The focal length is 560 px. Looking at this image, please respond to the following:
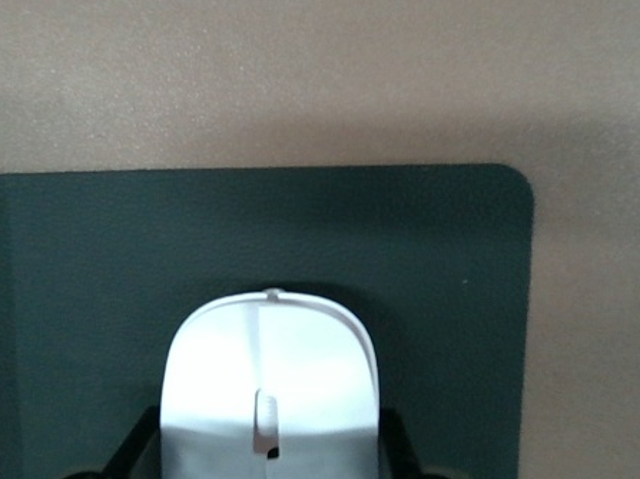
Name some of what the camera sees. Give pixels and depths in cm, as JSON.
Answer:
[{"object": "mouse", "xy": [269, 445], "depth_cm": 13.3}]

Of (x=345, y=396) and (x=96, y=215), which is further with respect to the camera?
(x=96, y=215)

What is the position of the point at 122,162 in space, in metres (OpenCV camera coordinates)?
(-0.055, -0.022, 0.153)

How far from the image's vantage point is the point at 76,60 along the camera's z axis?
14.9 centimetres

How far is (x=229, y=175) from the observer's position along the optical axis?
0.502ft

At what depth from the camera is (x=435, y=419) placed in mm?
164

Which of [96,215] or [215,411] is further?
[96,215]

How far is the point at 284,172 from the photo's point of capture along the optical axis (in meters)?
0.153

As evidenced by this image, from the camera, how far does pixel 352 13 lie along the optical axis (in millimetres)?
146

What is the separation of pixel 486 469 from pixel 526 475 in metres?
0.012

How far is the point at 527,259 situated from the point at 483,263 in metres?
0.012

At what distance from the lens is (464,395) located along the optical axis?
163 mm

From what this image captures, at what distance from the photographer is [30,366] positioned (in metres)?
0.164

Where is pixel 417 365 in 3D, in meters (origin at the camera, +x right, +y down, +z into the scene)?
(0.028, 0.037, 0.162)

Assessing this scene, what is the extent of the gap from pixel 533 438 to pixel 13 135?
0.571 feet

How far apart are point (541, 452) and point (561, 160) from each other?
0.283 ft

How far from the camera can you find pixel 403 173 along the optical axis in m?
0.152
